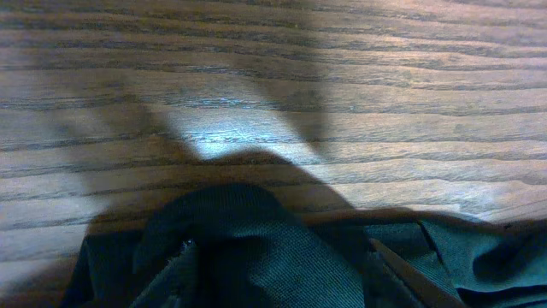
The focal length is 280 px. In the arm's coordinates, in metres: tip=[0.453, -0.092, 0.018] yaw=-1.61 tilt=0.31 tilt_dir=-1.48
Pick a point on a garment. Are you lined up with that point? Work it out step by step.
Garment: at (223, 252)
Spot straight below the gripper: (270, 246)
Error right in the picture ≈ -0.016 m
Error up in the picture ≈ -0.004 m
Picture right, in the arm's axes = (cos(yaw), sin(yaw)) = (cos(-1.61), sin(-1.61)) = (-0.039, -0.999)
Picture up, in the arm's axes = (-sin(yaw), cos(yaw)) = (0.999, -0.039)
Move = error right × picture right + error up × picture up = -0.016 × (-0.039, -0.999) + (-0.004) × (0.999, -0.039) = (-0.003, 0.016) m
Goal = tip + move = (0.453, -0.092) + (-0.003, 0.016) = (0.450, -0.076) m
Length of the move = √((-0.003)² + 0.016²) = 0.016 m
Lined up (within 0.02 m)? 0.016 < 0.02, so yes
